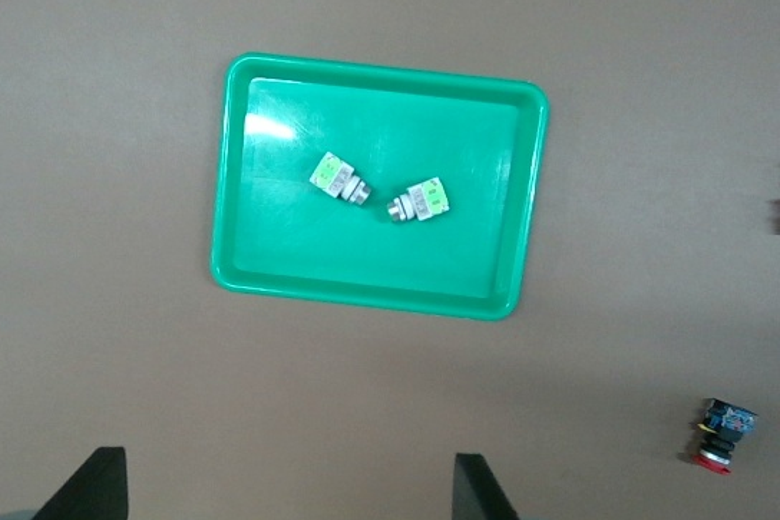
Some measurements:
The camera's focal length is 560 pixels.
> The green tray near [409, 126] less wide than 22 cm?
nope
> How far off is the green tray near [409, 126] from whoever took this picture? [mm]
I'd say 602 mm.
